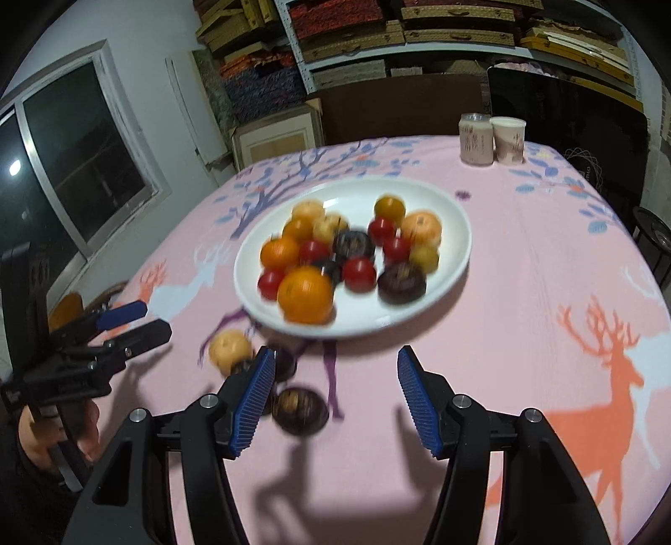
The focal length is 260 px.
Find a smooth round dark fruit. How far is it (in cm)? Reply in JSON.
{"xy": [401, 284], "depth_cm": 20.8}
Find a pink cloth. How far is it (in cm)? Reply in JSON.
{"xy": [550, 248], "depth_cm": 21.7}
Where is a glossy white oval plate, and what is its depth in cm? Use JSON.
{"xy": [360, 315], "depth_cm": 22.3}
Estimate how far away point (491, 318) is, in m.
0.19
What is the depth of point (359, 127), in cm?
116.2
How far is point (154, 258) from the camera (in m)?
0.43
